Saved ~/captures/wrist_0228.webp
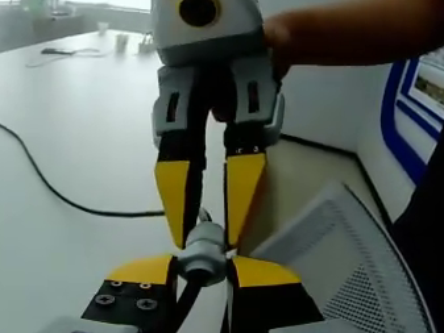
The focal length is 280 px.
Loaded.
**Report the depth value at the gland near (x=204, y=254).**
0.12 m.

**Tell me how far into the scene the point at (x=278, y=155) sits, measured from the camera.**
2.39 m.

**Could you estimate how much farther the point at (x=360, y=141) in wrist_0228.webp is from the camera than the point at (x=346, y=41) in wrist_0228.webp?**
2.28 m.

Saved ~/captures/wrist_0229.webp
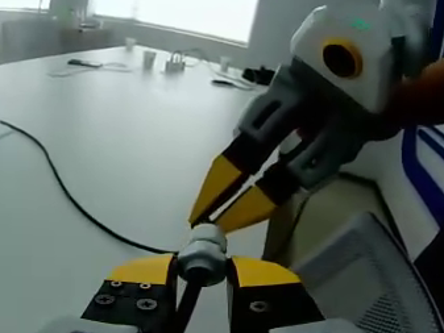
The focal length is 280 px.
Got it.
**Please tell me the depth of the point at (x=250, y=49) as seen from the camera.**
2.35 m.

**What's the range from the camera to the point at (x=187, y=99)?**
1.01 m.

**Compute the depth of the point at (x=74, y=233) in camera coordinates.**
0.34 m.

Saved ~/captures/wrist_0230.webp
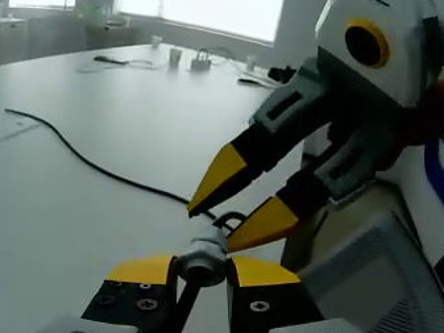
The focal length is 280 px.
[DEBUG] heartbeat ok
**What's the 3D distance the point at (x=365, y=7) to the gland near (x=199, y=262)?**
0.14 m.

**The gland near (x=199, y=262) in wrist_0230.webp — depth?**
0.11 m.

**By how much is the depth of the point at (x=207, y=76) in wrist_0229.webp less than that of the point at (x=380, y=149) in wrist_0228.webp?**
0.62 m.

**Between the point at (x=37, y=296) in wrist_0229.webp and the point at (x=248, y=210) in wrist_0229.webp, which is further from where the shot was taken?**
The point at (x=37, y=296) in wrist_0229.webp.

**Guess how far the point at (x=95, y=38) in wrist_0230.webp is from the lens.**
2.27 m.

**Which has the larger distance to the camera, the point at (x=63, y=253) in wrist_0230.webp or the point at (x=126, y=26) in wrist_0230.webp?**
The point at (x=126, y=26) in wrist_0230.webp.

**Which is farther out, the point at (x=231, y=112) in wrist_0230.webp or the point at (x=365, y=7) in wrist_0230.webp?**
The point at (x=231, y=112) in wrist_0230.webp.

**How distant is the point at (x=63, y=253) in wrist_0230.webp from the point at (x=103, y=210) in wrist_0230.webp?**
0.10 m.

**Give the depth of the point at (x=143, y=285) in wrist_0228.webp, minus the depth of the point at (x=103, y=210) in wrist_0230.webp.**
-0.30 m.

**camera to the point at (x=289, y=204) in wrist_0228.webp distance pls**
1.85 m.

